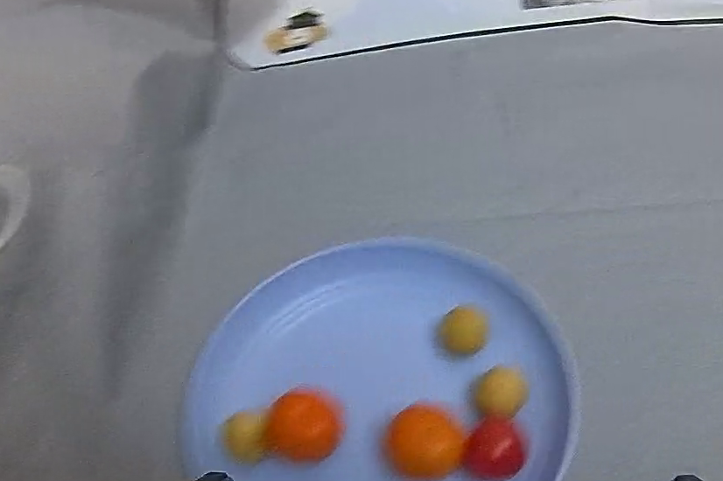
I'm curious how wide the red tomato @ (496, 450) is. I need it in inches. Digits only.
1.1
What's the distance to the red tomato @ (496, 450) from the camera position (inches)? Digits only.
11.8
Depth reading at the small yellow-green fruit @ (501, 392) (inches)? Digits only.
12.7
